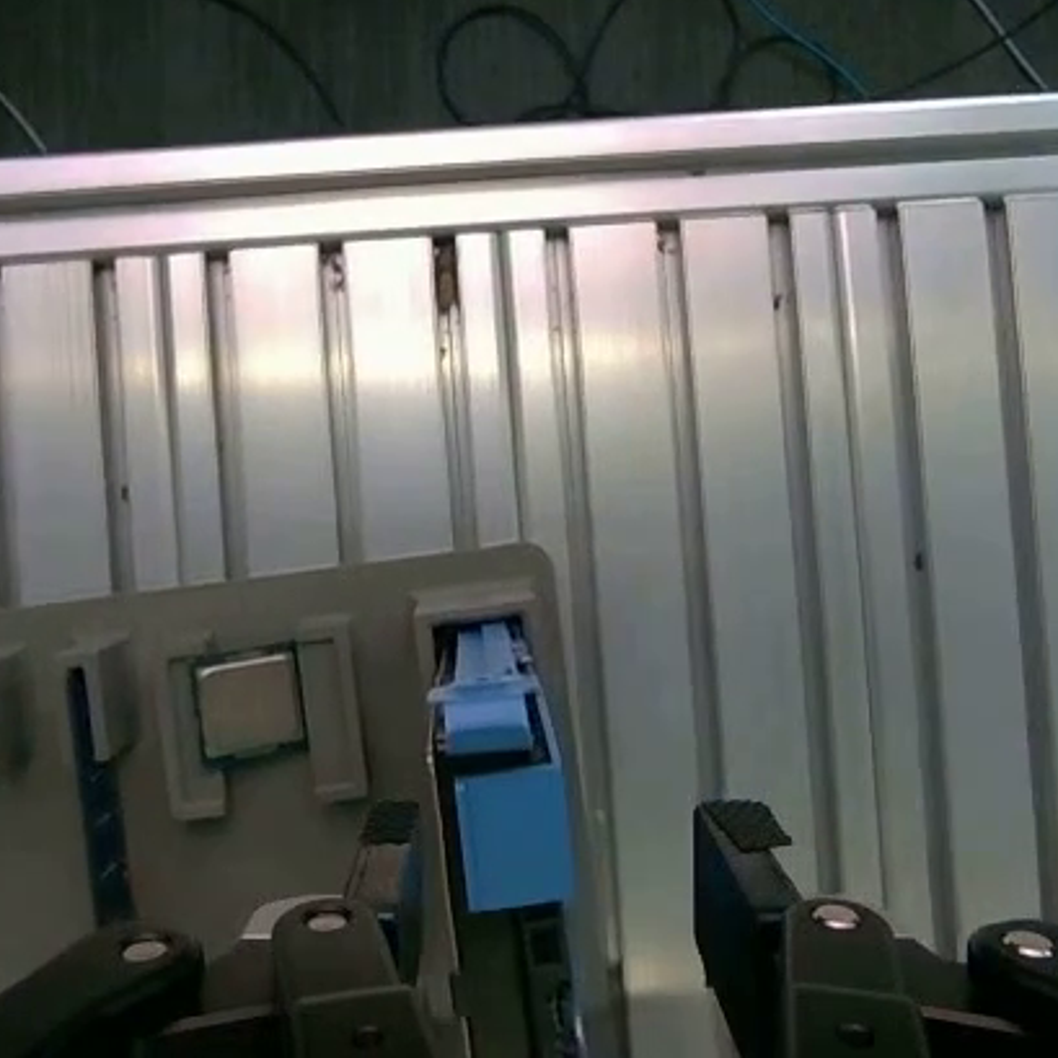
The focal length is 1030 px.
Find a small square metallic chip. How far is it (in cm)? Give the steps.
Pixel: (249, 704)
Edge pixels: (200, 713), (301, 701)
Apparent size = sqrt((301 - 200)**2 + (713 - 701)**2) = 102 px
True size ~ 3.2 cm
Depth = focal length * true size / apparent size = 1030 * 3.2 / 102 = 32.3 cm
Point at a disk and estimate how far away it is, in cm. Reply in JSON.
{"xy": [508, 810], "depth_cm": 19.9}
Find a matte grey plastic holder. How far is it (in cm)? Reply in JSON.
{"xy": [272, 606], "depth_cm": 34.8}
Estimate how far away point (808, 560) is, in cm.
36.7
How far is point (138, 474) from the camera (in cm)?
35.8
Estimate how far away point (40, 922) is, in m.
0.342
